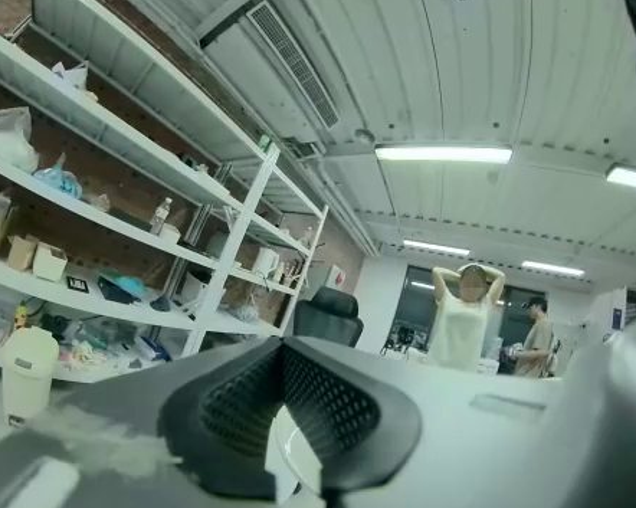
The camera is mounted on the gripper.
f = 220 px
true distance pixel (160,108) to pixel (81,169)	69 centimeters
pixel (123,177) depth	105 centimeters
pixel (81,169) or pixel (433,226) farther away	pixel (433,226)
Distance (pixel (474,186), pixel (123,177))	350 centimeters
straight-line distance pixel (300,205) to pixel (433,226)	241 centimeters
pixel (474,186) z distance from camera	235 centimeters
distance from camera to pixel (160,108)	104 centimeters
